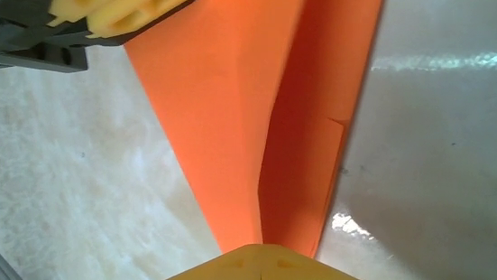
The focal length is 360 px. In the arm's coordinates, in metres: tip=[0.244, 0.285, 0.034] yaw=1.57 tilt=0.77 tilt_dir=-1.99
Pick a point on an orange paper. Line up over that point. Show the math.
Orange paper: pixel (252, 74)
Going straight down, the gripper lands at: (310, 233)
Offset right in the picture ≈ -0.023 m
Offset up in the picture ≈ 0.049 m
Picture right, in the arm's axes = (cos(yaw), sin(yaw)) = (cos(1.57), sin(1.57)) = (0.001, 1.000)
Picture up, in the arm's axes = (-sin(yaw), cos(yaw)) = (-1.000, 0.001)
Move = offset right × picture right + offset up × picture up = -0.023 × (0.001, 1.000) + 0.049 × (-1.000, 0.001) = (-0.049, -0.023) m
New position = tip + move = (0.244, 0.285) + (-0.049, -0.023) = (0.195, 0.262) m
Length of the move = √((-0.049)² + (-0.023)²) = 0.054 m
Lined up before the move (within 0.02 m)? 0.054 ≥ 0.02, so no
